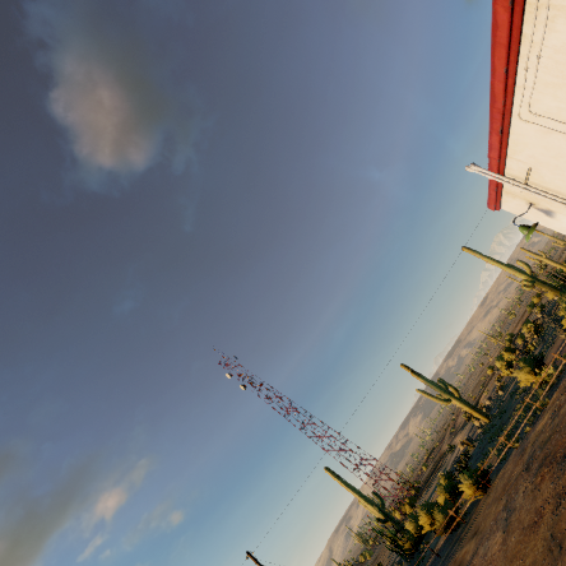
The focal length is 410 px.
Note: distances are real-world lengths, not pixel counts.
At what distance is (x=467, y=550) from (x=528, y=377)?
41.1 ft

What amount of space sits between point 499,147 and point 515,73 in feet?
6.17

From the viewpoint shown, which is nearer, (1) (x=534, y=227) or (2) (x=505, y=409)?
(1) (x=534, y=227)

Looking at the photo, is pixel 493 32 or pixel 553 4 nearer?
pixel 553 4

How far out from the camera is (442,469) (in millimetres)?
63847

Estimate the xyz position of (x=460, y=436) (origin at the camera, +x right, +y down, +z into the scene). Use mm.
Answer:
(33025, 28178, 70742)

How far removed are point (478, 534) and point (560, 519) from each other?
28.8 ft

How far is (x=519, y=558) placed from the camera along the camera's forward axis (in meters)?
10.3

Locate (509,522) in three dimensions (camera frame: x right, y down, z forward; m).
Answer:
(7.77, 8.12, 12.88)

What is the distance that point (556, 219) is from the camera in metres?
7.78

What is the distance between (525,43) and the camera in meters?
3.91

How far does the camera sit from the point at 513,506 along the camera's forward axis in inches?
536

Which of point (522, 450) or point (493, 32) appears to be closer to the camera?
point (493, 32)

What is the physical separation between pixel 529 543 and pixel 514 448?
33.8 feet

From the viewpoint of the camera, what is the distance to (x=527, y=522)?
11.3 meters

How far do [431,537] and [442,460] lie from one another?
178 ft

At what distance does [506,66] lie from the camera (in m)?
4.24

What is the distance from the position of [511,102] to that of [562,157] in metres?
1.36

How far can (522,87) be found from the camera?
456 centimetres

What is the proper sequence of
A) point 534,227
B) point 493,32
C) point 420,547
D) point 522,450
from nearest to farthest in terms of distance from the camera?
point 493,32, point 534,227, point 522,450, point 420,547

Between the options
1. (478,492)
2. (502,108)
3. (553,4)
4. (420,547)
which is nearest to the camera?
(553,4)

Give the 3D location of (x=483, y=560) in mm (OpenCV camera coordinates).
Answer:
(7181, 9798, 13415)

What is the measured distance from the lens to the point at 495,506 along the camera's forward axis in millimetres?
16465
